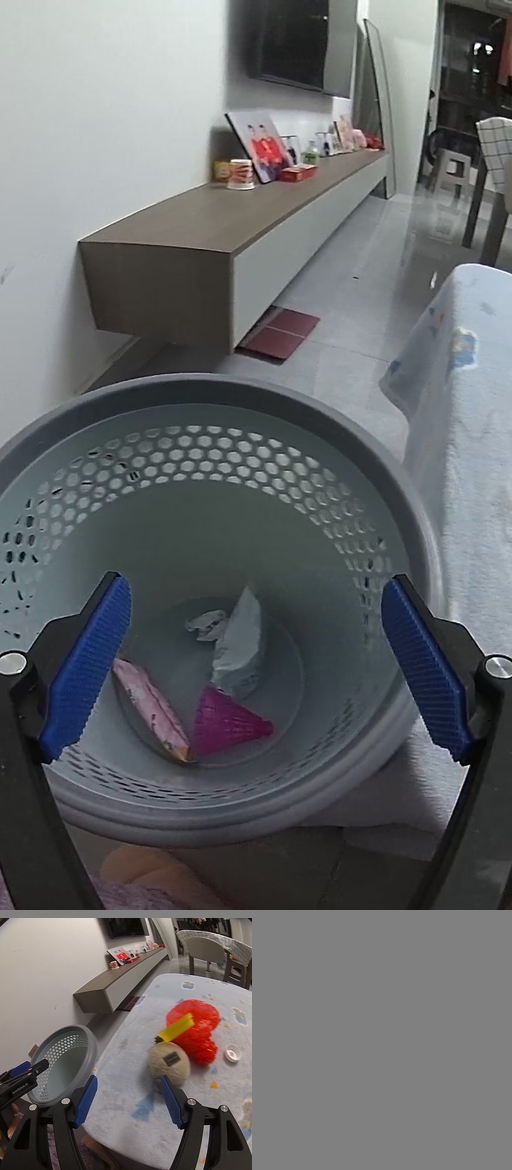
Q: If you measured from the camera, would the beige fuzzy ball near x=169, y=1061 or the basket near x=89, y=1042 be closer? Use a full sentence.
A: Of the beige fuzzy ball near x=169, y=1061 and the basket near x=89, y=1042, the camera is closer to the beige fuzzy ball.
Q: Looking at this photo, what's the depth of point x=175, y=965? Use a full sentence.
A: The photo places point x=175, y=965 at a depth of 203.0 cm.
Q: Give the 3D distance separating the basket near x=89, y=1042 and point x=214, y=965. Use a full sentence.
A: The distance from the basket near x=89, y=1042 to point x=214, y=965 is 358.6 cm.
